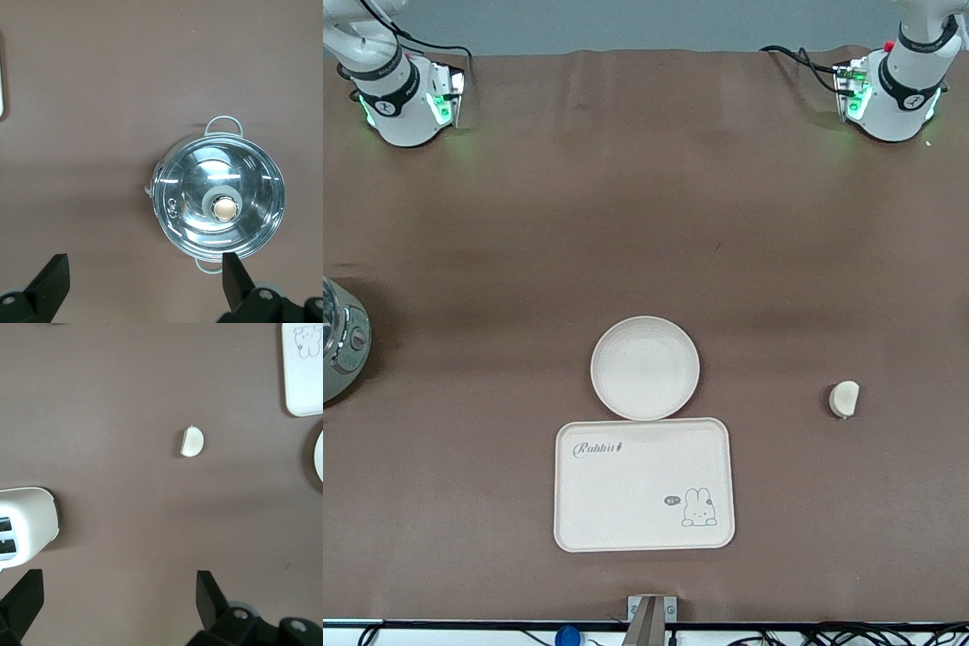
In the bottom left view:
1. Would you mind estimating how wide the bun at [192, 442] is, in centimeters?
4.5 cm
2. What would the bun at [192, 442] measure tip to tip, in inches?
2.5 in
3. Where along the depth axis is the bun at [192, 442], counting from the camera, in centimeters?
56.2 cm
